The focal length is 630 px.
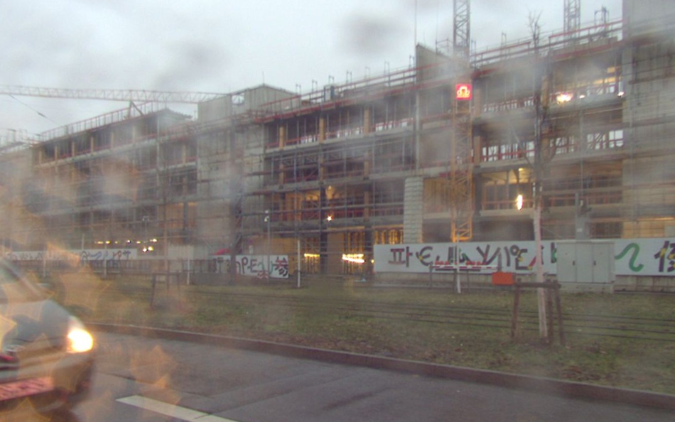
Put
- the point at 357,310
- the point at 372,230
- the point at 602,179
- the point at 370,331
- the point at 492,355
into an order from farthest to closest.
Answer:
the point at 372,230, the point at 602,179, the point at 357,310, the point at 370,331, the point at 492,355

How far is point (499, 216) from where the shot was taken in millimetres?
48560

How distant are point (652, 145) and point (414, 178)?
713 inches

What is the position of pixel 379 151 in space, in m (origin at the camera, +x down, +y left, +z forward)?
(-5.01, -3.58, 55.05)

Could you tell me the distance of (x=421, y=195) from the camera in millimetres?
45633

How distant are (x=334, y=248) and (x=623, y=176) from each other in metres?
27.1

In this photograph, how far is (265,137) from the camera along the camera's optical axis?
66009mm

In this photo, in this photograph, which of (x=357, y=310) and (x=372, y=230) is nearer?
(x=357, y=310)

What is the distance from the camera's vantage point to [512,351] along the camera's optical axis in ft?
31.2

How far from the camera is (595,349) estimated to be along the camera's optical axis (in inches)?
417

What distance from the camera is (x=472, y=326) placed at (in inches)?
592

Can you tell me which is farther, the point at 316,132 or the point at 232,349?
the point at 316,132

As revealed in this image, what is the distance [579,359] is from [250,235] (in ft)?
192

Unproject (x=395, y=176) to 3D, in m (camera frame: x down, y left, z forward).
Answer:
(-2.88, -4.96, 54.92)

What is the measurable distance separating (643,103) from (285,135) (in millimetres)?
33324

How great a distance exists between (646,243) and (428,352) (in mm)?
30412

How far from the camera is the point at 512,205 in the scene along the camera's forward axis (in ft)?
158

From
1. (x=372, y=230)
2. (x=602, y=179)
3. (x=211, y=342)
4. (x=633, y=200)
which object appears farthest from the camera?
(x=372, y=230)

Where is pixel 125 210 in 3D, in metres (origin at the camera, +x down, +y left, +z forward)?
(-0.04, 27.02, 78.55)

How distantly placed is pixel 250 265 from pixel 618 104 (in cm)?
3380

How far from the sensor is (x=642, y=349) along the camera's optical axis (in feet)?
36.7

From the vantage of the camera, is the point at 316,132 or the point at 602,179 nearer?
the point at 602,179

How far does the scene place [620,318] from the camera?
17426 millimetres
